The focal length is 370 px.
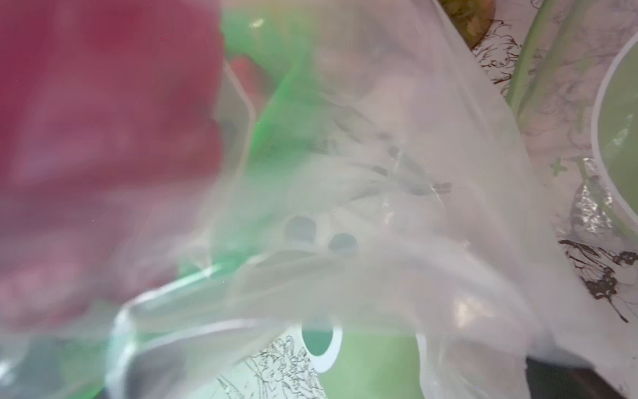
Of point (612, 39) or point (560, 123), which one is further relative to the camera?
point (560, 123)

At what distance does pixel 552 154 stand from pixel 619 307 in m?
0.093

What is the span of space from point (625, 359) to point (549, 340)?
0.591ft

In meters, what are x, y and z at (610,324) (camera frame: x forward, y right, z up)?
(0.218, 0.176, -0.069)

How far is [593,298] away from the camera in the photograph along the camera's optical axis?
8.90 inches

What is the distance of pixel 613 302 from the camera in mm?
221

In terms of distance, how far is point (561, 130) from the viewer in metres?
0.221

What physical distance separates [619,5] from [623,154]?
0.084 m

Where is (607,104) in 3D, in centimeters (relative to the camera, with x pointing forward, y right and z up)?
(19.2, 16.5, 5.0)

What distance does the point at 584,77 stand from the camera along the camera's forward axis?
0.671 feet

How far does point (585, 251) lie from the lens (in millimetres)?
237

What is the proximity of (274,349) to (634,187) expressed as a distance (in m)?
0.282

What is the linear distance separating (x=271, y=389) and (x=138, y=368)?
109mm

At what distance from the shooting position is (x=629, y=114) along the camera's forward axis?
182 mm

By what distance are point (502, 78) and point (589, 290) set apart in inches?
6.96

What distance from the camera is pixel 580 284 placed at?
0.232 meters

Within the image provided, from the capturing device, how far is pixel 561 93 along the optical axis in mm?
220

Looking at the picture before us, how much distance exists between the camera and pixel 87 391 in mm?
299

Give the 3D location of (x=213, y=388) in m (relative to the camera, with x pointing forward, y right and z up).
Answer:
(0.351, -0.088, -0.148)
